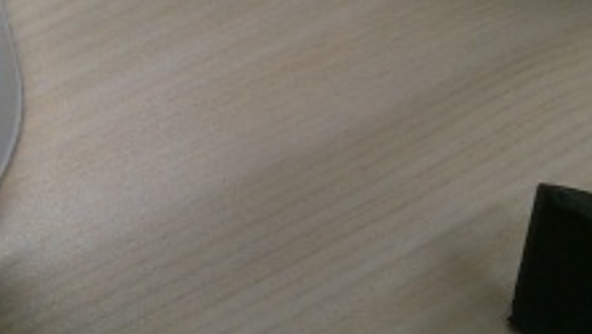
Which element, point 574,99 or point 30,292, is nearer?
point 30,292

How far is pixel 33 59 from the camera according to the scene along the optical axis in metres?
0.112

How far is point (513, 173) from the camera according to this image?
0.385 ft

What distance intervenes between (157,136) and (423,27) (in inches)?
2.47

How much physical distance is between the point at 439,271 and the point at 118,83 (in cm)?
7.0

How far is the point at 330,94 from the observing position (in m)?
0.120

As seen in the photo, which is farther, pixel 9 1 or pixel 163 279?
pixel 9 1

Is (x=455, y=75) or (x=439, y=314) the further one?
(x=455, y=75)

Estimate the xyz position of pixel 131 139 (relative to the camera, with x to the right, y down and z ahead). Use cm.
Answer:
(-3.2, -0.5, 10.8)

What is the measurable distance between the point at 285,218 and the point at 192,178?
0.061ft

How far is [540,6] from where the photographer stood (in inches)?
5.49

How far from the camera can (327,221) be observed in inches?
4.19

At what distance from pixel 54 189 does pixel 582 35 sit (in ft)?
0.379

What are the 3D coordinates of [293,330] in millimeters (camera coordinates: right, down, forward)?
(-1, 27, 96)

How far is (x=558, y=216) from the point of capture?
0.081 meters

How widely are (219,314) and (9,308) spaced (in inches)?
1.40

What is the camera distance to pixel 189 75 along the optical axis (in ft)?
0.382

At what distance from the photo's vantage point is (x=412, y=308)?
10.2 cm

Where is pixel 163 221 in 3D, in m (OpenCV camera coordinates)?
(-0.024, 0.010, 0.101)

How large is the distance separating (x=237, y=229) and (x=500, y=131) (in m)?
0.056

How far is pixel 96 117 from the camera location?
108 mm
